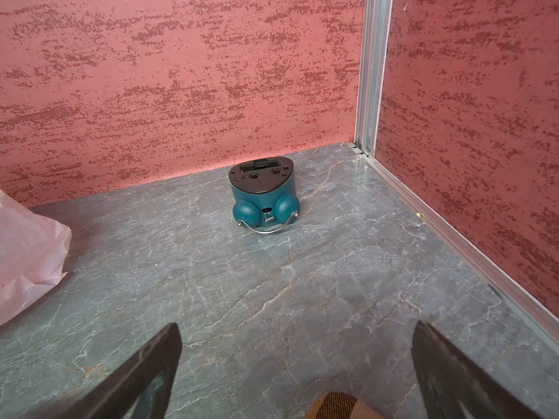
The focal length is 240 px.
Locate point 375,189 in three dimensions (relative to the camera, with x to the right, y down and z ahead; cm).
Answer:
(14.0, -2.8, 33.6)

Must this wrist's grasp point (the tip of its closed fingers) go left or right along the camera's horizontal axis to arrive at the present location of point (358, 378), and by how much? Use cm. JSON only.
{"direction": "right", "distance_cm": 5.4}

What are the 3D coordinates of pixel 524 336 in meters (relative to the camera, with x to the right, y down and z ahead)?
(0.193, 0.093, 0.175)

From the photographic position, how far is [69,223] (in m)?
0.370

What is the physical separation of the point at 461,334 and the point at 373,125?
0.382 meters

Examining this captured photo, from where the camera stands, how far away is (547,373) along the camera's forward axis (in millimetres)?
157

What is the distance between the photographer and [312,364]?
0.604ft

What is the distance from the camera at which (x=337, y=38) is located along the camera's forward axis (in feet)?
1.287

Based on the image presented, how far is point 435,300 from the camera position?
0.676ft

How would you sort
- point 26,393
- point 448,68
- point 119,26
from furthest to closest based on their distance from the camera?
point 119,26
point 448,68
point 26,393

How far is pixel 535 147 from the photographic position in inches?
8.28

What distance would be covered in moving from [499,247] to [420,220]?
0.098 meters

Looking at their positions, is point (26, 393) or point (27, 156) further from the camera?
point (27, 156)

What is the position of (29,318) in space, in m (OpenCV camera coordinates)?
(-0.248, 0.102, 0.253)

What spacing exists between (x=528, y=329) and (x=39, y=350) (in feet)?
1.363

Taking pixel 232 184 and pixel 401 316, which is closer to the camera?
pixel 401 316

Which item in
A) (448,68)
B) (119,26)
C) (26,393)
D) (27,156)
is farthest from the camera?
(27,156)

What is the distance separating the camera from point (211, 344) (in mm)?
207

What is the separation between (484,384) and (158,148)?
0.482 m

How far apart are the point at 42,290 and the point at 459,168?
503 mm

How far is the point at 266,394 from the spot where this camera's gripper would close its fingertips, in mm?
112

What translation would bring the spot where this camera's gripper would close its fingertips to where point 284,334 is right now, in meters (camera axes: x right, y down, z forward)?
(0.001, 0.052, 0.109)

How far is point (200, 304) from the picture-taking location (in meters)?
0.238

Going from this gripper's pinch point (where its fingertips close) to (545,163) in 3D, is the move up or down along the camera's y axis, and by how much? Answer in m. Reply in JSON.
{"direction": "up", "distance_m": 0.089}

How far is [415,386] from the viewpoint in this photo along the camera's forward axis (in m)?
0.163

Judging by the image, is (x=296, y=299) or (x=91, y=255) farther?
(x=91, y=255)

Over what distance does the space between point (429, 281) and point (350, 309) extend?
3.25 inches
